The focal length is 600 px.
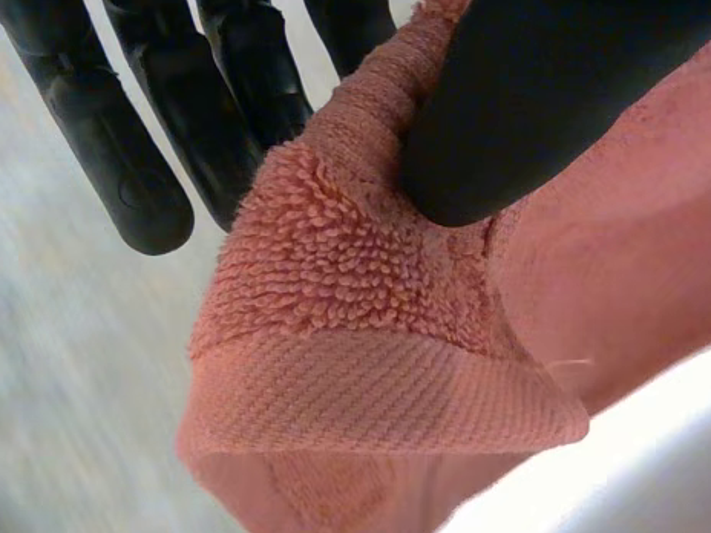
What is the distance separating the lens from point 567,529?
442mm

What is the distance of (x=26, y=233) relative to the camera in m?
0.57

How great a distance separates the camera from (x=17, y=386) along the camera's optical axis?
0.57m

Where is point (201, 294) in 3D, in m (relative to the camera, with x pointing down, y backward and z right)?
(0.028, -0.591, -0.153)

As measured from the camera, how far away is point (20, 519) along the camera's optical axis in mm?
574

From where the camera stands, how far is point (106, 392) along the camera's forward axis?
58.2 cm

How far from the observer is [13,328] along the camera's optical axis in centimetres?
57.1

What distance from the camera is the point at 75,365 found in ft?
1.90

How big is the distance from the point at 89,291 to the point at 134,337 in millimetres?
63

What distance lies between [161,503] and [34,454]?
0.439 ft

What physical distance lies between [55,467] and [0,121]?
1.139 feet

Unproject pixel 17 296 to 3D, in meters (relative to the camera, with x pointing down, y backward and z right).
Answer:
(0.030, -0.571, -0.333)

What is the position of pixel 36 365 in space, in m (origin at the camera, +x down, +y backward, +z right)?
(0.098, -0.574, -0.315)

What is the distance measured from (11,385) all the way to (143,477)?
0.16 metres

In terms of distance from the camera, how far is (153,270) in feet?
1.92

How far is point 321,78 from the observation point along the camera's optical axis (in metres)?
0.61

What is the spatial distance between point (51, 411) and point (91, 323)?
0.09 m

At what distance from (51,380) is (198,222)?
21.2 centimetres
